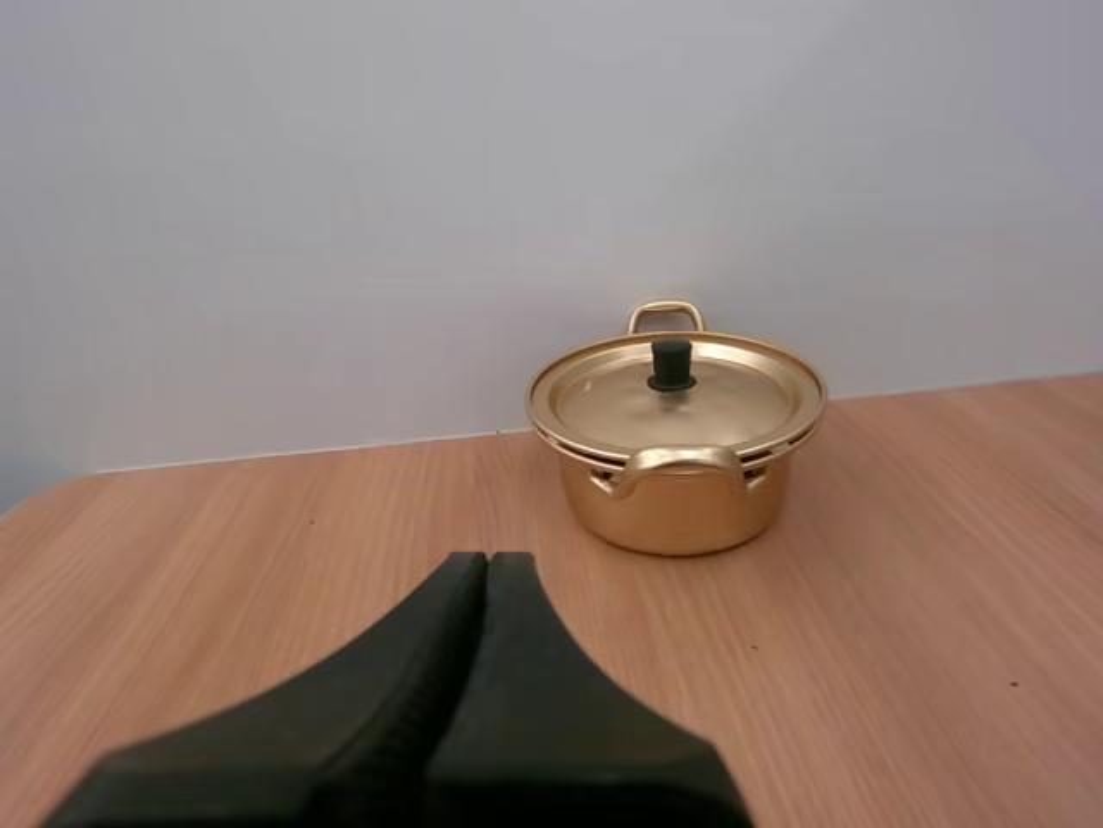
Query: need distance the round gold metal pot near (676,466) to the lid near (633,392)
[cm] Answer in JSON.
Result: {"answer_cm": 8.1}
Query: Please work out how wide the round gold metal pot near (676,466) is. [cm] Answer in JSON.
Result: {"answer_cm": 15.8}
